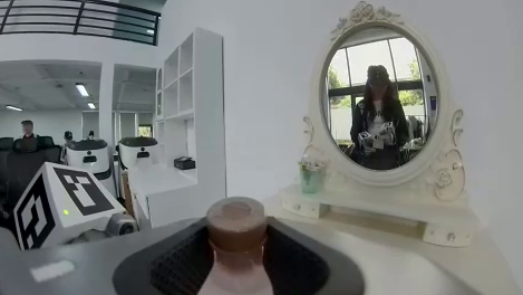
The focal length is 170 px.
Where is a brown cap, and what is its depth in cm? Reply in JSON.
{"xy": [236, 219], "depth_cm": 7.4}
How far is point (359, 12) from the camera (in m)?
0.481
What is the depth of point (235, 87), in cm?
115.5
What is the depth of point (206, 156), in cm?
117.1
